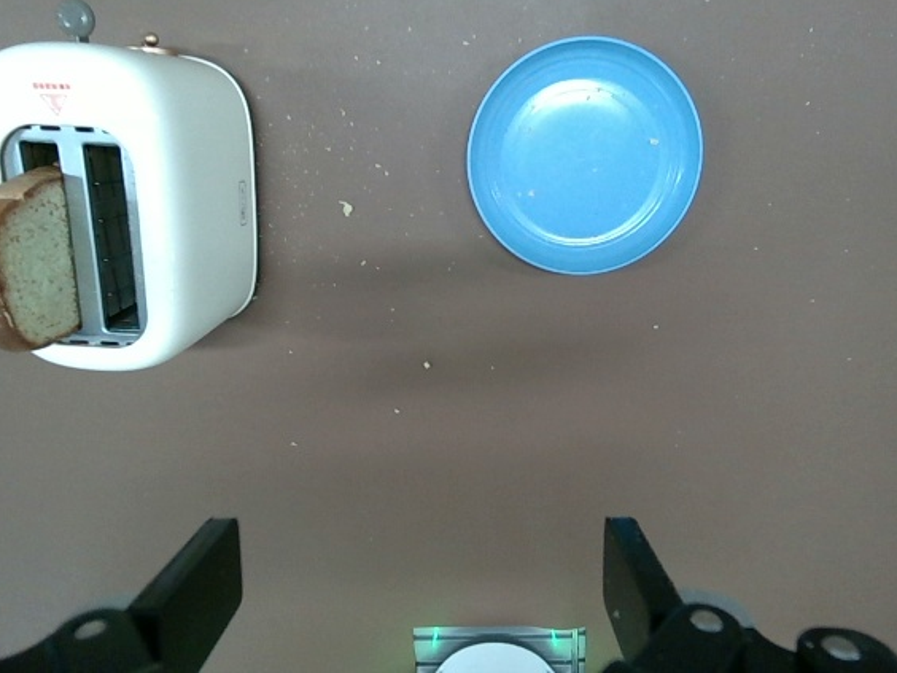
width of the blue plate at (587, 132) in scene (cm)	20
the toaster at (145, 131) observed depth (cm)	39
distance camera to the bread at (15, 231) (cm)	36
